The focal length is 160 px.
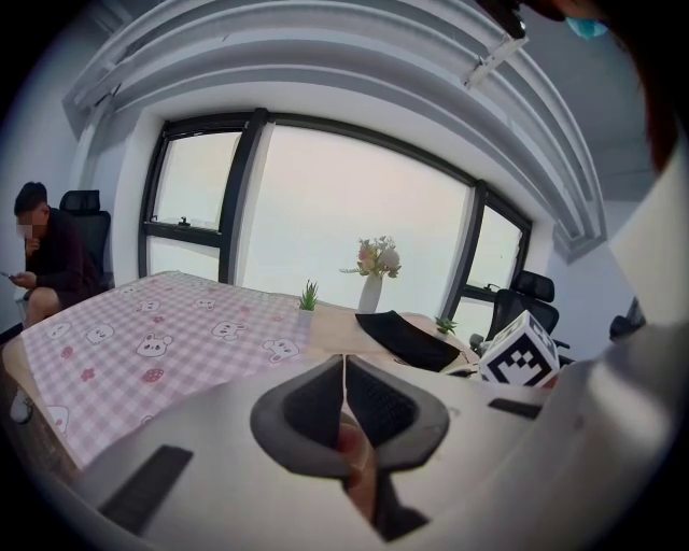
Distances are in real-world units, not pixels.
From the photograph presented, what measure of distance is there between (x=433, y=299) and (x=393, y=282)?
403 millimetres

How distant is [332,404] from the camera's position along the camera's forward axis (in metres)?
0.086

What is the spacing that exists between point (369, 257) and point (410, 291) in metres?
0.782

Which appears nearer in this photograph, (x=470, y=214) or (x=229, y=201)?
(x=229, y=201)

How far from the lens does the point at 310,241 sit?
1.035m

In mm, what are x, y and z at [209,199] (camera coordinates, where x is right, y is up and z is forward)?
(-946, 530, 884)

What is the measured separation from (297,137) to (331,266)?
91.4cm

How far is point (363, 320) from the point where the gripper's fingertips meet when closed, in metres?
0.500

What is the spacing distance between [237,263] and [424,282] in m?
1.369

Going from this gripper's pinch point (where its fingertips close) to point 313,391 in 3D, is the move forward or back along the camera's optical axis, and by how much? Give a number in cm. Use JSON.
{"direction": "back", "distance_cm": 3.7}

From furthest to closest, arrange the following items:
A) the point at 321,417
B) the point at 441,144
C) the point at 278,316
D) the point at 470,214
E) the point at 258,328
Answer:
the point at 470,214
the point at 441,144
the point at 278,316
the point at 258,328
the point at 321,417

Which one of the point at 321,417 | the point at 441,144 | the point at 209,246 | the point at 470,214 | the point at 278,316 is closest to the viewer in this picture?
the point at 321,417

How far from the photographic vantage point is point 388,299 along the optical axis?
1.178 metres

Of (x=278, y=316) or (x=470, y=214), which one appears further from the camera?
(x=470, y=214)

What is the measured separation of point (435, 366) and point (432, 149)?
4.137 feet

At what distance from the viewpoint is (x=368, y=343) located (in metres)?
0.483

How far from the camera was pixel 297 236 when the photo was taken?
3.345 ft

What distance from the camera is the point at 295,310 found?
0.587 m

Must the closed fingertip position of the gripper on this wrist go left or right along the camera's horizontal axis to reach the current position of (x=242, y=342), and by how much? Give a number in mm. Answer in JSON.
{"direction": "left", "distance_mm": 260}

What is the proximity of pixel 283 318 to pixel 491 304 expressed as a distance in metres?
1.839

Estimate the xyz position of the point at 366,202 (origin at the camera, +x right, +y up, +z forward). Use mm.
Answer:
(144, 477, 1015)

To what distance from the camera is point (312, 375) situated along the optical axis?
7.8cm

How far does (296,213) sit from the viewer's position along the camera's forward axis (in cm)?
98.8

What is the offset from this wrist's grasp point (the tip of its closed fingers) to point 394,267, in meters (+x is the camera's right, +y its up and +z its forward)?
(0.171, 0.081, 0.460)

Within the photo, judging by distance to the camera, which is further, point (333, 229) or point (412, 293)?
point (412, 293)

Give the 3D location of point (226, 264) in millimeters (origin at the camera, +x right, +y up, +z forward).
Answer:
(-749, 70, 901)

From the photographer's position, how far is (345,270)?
1.879ft
